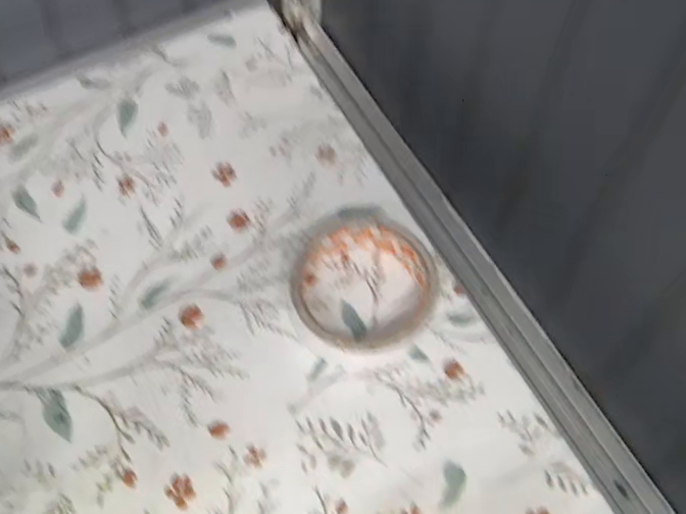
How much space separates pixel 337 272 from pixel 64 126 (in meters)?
0.236

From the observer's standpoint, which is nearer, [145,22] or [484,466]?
[484,466]

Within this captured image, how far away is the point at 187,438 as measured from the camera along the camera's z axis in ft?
1.269

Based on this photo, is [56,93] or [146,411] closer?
[146,411]

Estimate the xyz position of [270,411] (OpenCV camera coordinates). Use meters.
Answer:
(-0.046, 0.087, 0.398)

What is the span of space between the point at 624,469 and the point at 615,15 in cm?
25.6

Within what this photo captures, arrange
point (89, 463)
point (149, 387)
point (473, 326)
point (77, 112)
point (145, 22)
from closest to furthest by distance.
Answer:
point (89, 463), point (149, 387), point (473, 326), point (77, 112), point (145, 22)

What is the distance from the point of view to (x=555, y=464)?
0.390m

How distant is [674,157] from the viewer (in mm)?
326

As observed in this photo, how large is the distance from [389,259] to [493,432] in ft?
0.400

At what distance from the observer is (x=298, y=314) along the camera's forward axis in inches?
15.92

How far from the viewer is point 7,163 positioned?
1.587 feet

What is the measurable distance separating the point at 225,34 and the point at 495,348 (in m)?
0.319

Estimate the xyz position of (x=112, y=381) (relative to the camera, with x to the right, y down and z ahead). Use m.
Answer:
(-0.142, 0.072, 0.402)

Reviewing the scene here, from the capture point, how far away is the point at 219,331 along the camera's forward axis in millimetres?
423

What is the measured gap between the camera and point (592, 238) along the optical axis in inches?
15.61

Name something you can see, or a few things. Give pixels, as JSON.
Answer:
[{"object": "tape ring", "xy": [363, 279]}]

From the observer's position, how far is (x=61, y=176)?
1.575ft
